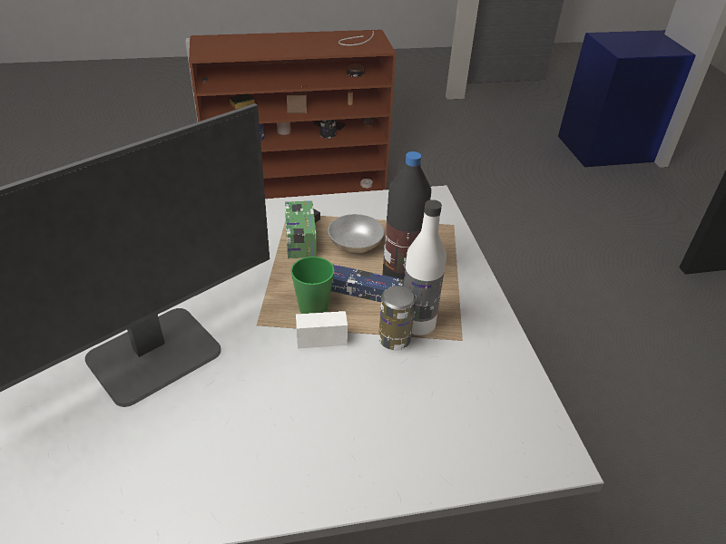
distant one of point 378,236, the block at 321,329	point 378,236
the block at 321,329 ↔ the bottle at 405,214 distance	0.29 meters
distance camera to the can at 397,317	1.19 meters
depth at point 182,474	1.03 meters
deeper of point 502,528 and point 405,299	point 502,528
more distant of point 64,526 / the bottle at 405,214	the bottle at 405,214
point 656,479 depth	2.04 meters
